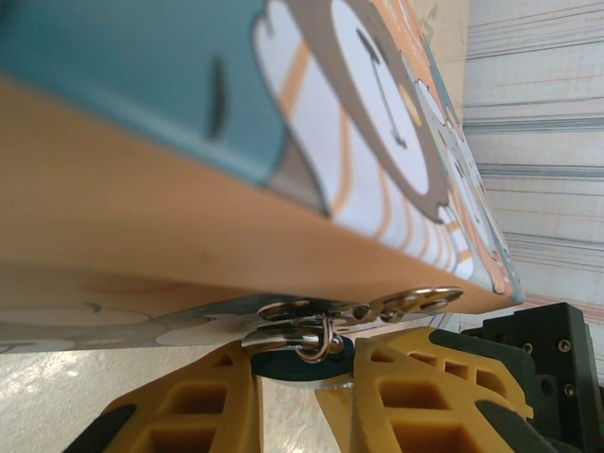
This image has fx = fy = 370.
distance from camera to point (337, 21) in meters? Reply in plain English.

Point (337, 21) is at a depth of 0.064 m.

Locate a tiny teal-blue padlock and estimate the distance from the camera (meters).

(287, 367), 0.083 m

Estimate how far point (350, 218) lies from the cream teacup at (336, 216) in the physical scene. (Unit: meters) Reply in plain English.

I can't see the cream teacup here.

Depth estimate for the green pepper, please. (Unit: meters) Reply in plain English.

I can't tell, because I don't see any green pepper.

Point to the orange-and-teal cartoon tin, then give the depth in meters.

(283, 113), 0.043 m

